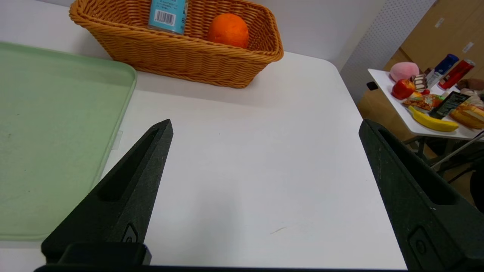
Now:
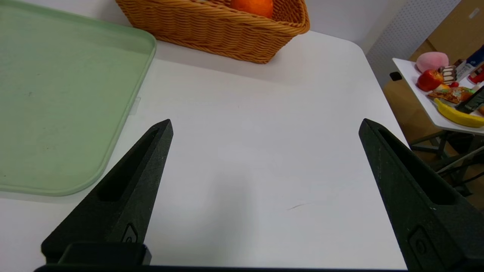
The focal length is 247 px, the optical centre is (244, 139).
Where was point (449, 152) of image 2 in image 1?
[428, 155]
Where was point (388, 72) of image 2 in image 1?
[365, 82]
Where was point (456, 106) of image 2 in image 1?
[429, 113]
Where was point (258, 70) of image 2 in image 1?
[238, 95]
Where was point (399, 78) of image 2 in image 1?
[375, 87]
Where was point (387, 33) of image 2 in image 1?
[361, 45]
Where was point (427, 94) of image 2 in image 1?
[402, 102]
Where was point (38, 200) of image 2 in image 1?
[20, 246]
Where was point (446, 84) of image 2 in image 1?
[418, 92]
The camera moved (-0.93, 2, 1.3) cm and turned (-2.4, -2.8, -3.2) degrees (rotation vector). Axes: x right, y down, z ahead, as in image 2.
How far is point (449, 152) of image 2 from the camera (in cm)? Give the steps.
Same point in image 1: (428, 155)
Lens distortion: small
With the camera's turn undone = (428, 155) rotated by (2.4, 2.8, 3.2) degrees = (446, 156)
Disparity in y = 156 - 152 = 4 px, too small to triangulate
Estimated depth ≈ 157.3 cm
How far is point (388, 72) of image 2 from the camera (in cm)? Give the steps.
Same point in image 1: (365, 82)
Lens distortion: small
With the camera's turn undone = (365, 82) rotated by (2.4, 2.8, 3.2) degrees = (385, 77)
Disparity in y = 77 - 72 = 5 px, too small to triangulate
Estimated depth ≈ 143.3 cm
